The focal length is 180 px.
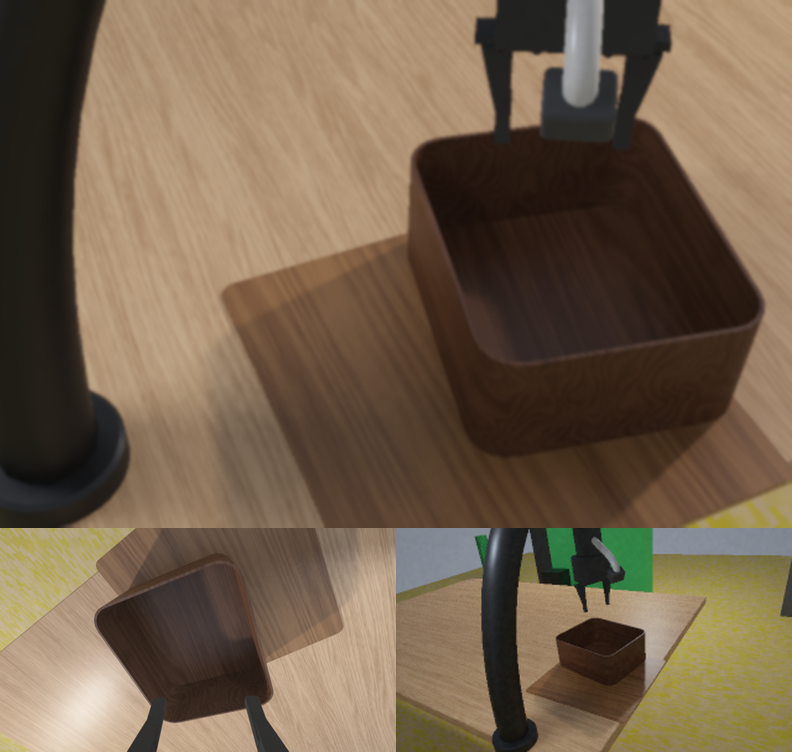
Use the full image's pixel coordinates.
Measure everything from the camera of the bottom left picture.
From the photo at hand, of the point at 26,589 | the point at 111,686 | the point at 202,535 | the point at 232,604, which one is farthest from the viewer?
the point at 26,589

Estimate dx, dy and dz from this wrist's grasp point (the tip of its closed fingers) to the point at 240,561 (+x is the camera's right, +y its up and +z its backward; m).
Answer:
(0.052, 0.148, -0.120)

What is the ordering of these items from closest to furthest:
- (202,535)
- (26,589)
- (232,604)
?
(202,535) < (232,604) < (26,589)

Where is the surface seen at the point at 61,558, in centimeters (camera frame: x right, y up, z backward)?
(-66.4, 39.8, -88.9)

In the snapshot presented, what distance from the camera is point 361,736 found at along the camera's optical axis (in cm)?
41.0

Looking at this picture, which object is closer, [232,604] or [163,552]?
[163,552]

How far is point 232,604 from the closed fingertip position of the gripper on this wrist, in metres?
0.18

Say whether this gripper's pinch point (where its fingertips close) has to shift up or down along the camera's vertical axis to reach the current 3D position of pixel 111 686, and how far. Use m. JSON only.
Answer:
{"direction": "down", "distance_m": 0.054}

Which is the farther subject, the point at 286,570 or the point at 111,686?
the point at 111,686

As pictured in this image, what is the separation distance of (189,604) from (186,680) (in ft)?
0.50

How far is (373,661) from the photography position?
0.31m

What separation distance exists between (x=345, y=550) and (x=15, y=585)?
1.39 metres

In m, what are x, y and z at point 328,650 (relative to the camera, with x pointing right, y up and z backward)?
(0.219, -0.017, -0.307)

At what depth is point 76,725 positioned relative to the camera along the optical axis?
0.45m

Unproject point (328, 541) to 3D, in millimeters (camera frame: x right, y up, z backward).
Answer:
(166, 125, -231)

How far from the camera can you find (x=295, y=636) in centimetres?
29.7

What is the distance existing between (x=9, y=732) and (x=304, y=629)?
74.8 centimetres

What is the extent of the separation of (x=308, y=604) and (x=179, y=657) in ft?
0.72

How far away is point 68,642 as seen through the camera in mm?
333

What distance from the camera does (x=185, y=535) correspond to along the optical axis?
23.6cm

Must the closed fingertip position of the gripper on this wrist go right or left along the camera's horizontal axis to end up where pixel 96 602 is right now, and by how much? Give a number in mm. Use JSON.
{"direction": "left", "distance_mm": 167}

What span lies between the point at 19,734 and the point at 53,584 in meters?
0.77

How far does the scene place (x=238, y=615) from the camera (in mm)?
282

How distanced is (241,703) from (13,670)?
45.6 cm

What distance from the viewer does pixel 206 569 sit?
0.25 metres

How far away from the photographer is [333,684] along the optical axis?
0.34 m
